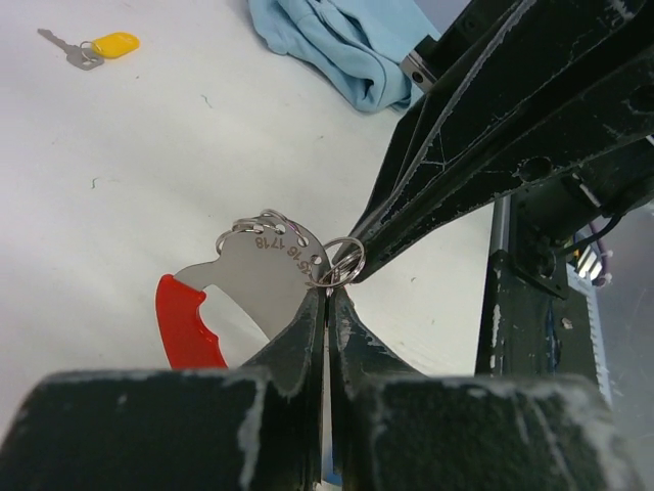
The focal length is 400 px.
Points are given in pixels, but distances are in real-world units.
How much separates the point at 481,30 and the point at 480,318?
261mm

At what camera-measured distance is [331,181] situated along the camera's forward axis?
14.32 inches

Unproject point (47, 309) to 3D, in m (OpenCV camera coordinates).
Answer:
(-0.151, 0.034, 0.208)

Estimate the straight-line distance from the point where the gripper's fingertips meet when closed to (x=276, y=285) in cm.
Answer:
2.2

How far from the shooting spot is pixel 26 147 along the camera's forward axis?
0.256 metres

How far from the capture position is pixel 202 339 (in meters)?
0.176

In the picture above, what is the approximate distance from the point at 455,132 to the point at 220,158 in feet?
0.783

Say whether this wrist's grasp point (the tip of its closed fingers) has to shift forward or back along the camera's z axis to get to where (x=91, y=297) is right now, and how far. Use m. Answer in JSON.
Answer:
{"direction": "forward", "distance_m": 0.072}

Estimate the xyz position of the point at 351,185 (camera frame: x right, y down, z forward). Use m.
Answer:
(0.016, -0.055, 0.371)

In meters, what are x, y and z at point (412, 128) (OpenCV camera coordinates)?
(0.035, -0.051, 0.174)

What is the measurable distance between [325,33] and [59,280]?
0.368 metres

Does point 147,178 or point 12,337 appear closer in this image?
point 12,337

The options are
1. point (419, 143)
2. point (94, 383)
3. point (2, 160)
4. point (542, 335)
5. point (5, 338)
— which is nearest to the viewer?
point (94, 383)

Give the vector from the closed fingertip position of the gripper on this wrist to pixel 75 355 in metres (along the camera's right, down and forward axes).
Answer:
(-0.130, 0.037, 0.052)

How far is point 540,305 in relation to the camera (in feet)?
1.260

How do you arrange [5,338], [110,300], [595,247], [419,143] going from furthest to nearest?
[595,247] → [110,300] → [5,338] → [419,143]

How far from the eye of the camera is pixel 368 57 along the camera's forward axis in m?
0.428

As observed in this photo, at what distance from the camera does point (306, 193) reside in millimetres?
341

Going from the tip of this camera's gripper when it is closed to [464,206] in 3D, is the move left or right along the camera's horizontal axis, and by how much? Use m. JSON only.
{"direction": "right", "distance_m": 0.047}

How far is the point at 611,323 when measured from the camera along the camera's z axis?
418 millimetres

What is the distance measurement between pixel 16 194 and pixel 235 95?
0.670ft

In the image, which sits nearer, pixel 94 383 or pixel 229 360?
pixel 94 383

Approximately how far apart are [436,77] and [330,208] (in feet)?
0.605

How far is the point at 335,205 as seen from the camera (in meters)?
0.348

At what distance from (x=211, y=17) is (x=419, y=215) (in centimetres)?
41.7

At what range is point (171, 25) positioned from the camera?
398mm

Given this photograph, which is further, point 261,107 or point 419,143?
point 261,107
